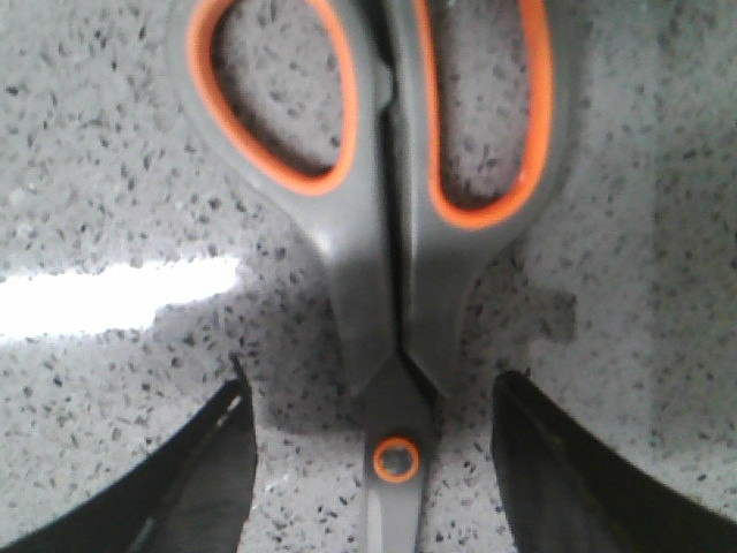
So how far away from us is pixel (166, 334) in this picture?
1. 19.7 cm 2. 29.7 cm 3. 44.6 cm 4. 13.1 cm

4. 13.1 cm

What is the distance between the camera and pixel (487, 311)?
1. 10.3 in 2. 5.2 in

2. 5.2 in

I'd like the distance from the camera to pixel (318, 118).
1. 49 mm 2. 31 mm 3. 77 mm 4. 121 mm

4. 121 mm

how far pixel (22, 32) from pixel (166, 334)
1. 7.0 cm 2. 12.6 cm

1. 7.0 cm

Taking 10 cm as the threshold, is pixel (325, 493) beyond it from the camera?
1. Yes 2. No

1. Yes

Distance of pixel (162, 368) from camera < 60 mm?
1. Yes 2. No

2. No

